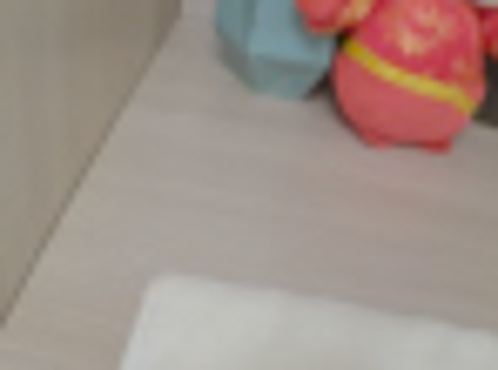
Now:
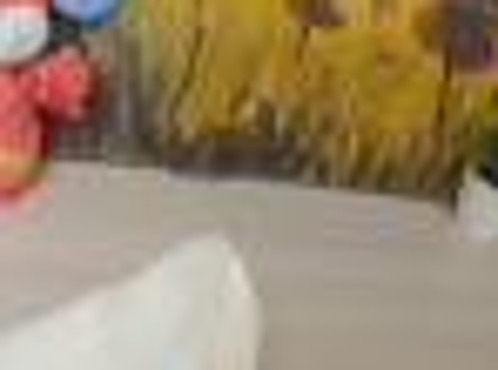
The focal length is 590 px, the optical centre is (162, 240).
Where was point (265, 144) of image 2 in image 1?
out of view
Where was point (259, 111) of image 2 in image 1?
out of view
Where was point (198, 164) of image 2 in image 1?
out of view
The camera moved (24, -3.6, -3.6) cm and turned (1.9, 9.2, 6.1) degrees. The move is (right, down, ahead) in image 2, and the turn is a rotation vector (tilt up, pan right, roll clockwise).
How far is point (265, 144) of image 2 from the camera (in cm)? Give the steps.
In image 1: out of view, so can't triangulate
Estimated depth ≈ 46.8 cm
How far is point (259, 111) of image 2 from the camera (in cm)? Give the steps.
In image 1: out of view, so can't triangulate
Estimated depth ≈ 45.4 cm
